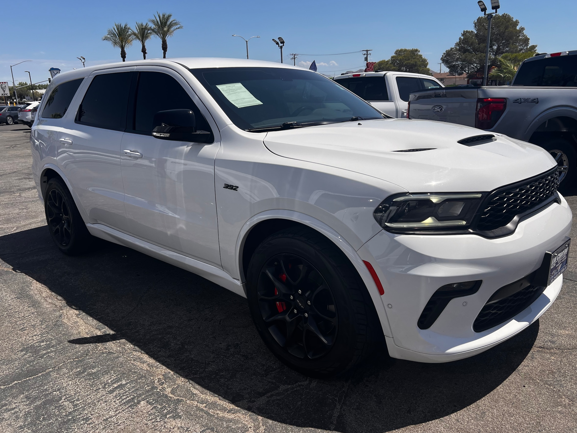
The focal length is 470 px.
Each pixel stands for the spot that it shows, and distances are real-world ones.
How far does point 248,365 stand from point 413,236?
137 cm

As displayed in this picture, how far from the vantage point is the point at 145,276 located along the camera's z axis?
14.0ft

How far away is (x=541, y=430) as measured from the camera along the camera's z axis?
2215 mm

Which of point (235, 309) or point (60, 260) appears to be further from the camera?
point (60, 260)

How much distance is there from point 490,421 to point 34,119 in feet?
16.7

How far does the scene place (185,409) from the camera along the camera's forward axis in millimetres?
2458

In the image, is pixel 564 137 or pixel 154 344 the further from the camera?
pixel 564 137

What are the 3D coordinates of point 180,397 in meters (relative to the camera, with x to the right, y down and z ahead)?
(-0.59, 0.99, 2.55)

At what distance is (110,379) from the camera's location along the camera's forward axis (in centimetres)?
272

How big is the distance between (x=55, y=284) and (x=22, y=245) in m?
1.47

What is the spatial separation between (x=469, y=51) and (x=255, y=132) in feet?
228

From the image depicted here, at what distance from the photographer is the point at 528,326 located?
2.59 meters

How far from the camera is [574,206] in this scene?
5962 millimetres

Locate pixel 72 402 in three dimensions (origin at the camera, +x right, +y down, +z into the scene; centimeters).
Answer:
(-118, 101, 253)

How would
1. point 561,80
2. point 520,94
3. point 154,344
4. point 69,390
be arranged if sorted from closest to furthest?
point 69,390 → point 154,344 → point 520,94 → point 561,80

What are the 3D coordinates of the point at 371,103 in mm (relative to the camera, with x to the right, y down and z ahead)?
(1699, -2300, 9521)

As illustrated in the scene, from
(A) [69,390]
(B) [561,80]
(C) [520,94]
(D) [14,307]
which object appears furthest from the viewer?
(B) [561,80]

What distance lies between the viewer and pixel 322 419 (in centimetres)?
235

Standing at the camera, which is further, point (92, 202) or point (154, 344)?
point (92, 202)

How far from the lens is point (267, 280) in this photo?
8.85 feet

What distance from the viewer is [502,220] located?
2296 millimetres

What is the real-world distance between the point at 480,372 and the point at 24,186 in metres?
8.75

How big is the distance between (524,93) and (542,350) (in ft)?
14.7
